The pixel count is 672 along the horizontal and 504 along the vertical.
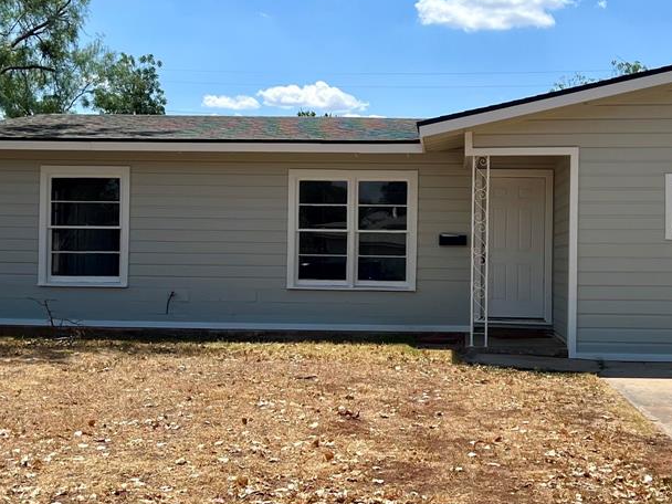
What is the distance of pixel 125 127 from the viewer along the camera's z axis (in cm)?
1256

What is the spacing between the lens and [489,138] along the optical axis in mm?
9186

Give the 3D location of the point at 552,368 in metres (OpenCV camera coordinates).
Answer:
(2.31, 1.25, 8.40)

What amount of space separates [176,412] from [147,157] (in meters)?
5.93

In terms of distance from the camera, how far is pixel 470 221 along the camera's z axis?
1102 centimetres

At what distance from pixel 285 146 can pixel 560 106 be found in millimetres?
3882

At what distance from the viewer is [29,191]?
1192cm

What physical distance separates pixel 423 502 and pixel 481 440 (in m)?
1.35

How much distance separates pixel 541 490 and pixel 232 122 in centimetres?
997

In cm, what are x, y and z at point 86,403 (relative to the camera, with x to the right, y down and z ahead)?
(-202, 124, 685)

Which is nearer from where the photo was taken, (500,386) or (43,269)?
(500,386)

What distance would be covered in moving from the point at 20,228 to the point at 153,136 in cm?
234

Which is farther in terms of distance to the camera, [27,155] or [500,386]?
[27,155]

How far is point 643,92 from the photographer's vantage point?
8.76 meters

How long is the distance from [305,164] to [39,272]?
4.11 metres

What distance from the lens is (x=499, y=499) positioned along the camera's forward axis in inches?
171

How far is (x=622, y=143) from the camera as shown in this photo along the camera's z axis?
8.84 m

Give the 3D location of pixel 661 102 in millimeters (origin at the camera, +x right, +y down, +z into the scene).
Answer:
(3703, -1706, 8747)

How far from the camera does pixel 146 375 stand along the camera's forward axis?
8.20 m

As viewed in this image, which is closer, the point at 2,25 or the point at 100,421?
the point at 100,421

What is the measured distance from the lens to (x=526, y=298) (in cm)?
1140

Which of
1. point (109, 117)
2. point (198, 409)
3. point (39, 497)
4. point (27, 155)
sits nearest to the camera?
point (39, 497)

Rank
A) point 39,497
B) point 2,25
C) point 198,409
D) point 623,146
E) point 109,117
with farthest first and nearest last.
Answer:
point 2,25 → point 109,117 → point 623,146 → point 198,409 → point 39,497
